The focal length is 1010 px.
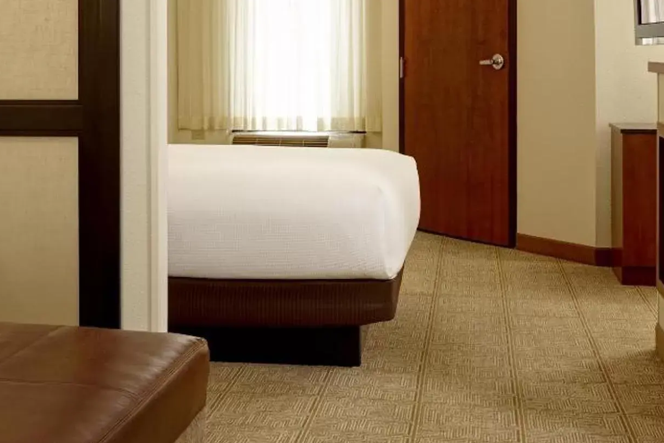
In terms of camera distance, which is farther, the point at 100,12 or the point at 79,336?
the point at 100,12

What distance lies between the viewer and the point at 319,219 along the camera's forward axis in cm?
330

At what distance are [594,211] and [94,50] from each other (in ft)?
11.4

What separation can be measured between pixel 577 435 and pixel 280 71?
17.0 feet

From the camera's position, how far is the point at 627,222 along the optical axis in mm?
4940

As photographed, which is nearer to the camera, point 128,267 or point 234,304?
point 128,267

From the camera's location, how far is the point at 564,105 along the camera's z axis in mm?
5481

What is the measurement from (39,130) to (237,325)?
1.10m

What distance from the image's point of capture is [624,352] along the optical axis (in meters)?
3.78

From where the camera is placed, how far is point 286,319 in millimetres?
3402

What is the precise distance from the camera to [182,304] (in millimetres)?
3425

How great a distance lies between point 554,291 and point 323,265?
5.97ft

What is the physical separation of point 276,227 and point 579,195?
2.60 m

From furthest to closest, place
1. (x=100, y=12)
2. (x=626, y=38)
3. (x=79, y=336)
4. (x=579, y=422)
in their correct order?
1. (x=626, y=38)
2. (x=579, y=422)
3. (x=100, y=12)
4. (x=79, y=336)

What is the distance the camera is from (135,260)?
2.60 m

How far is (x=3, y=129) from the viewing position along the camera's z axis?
262 centimetres

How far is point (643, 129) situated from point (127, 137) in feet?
9.98

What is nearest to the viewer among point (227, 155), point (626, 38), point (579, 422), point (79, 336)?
point (79, 336)

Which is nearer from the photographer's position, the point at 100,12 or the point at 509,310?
the point at 100,12

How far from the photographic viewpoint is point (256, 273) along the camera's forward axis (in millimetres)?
3350

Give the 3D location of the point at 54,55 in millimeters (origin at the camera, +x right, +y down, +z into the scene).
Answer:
(-727, -432, 2568)

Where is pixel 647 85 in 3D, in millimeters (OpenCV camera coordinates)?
(1650, -720, 5319)

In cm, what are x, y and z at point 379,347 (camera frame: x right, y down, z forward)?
(17, 46, 380)
